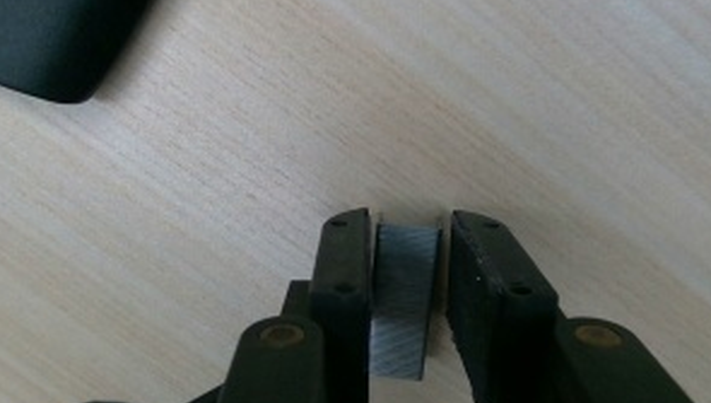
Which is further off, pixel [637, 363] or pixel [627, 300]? pixel [627, 300]
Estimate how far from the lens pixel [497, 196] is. 110 mm
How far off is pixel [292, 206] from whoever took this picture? 114 mm
